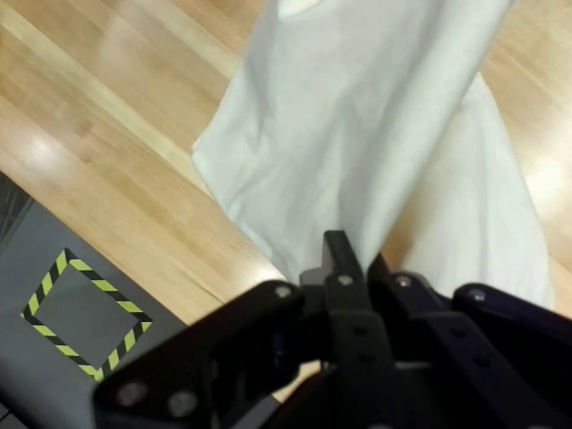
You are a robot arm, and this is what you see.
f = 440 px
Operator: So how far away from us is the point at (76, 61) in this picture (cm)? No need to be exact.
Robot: 54
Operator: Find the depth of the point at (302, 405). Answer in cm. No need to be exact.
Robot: 8
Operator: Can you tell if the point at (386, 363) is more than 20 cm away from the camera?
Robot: nope
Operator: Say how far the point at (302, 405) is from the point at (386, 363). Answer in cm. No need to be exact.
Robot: 2
